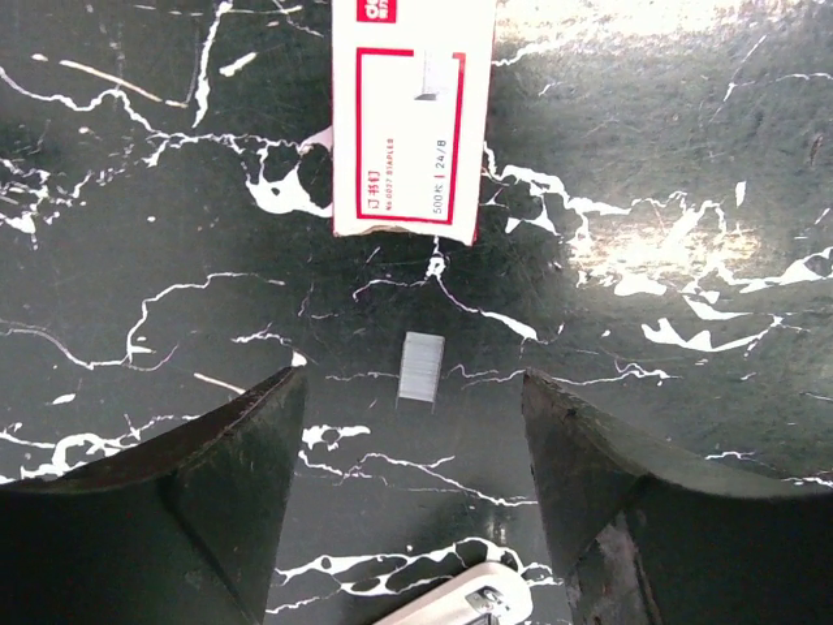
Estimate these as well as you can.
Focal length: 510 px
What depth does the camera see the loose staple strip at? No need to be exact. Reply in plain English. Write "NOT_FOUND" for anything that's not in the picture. Around 7 in.
